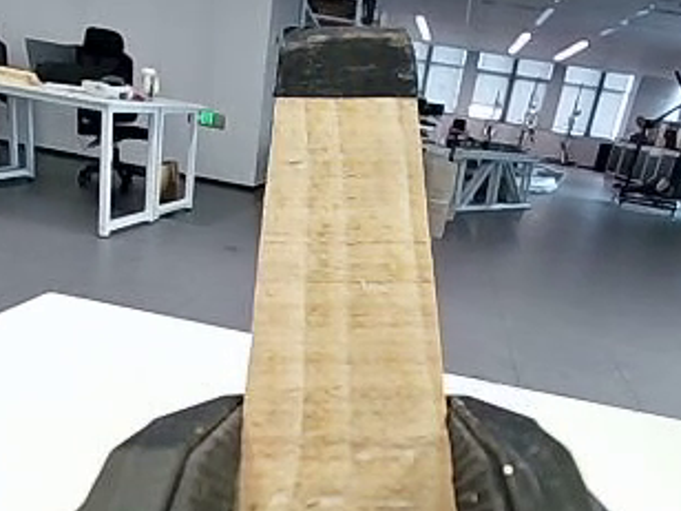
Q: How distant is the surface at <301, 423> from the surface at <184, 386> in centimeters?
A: 41.3 cm
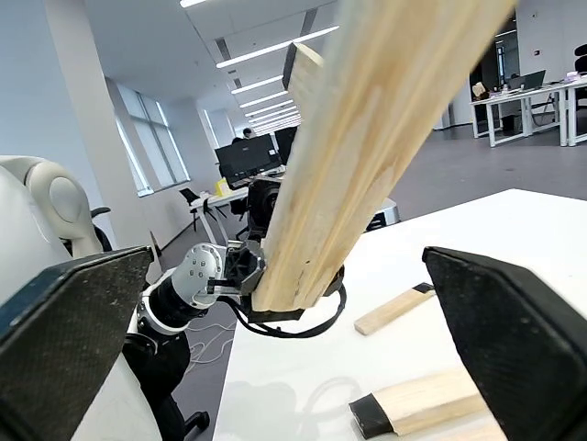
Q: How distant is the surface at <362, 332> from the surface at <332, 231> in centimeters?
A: 30.0 cm
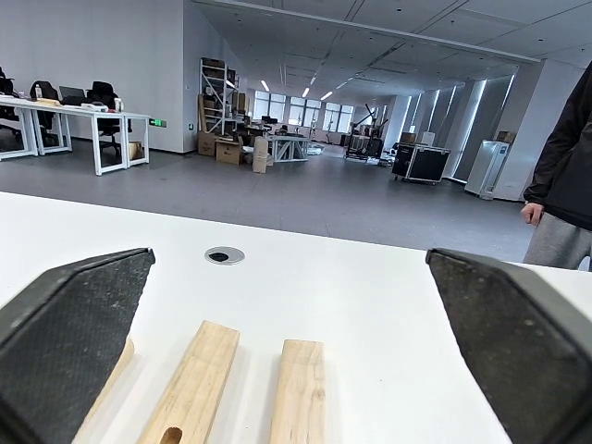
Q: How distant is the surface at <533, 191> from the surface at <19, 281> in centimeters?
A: 140.0 cm
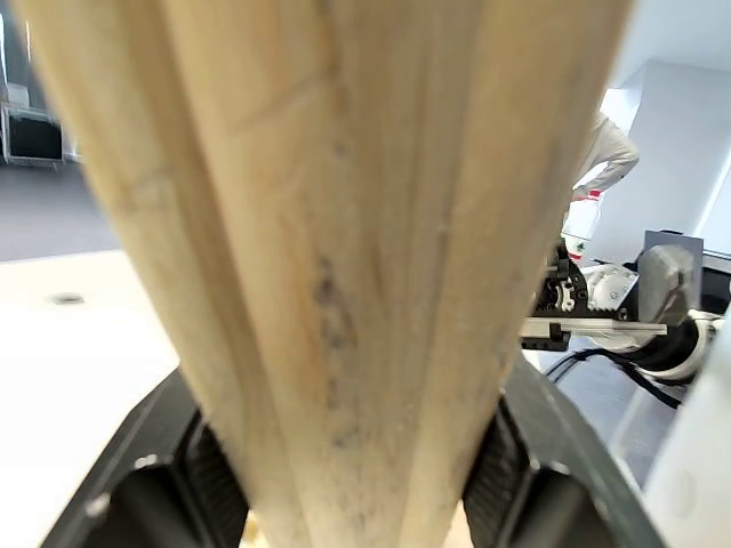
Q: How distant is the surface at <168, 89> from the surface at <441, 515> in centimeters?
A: 8.1 cm
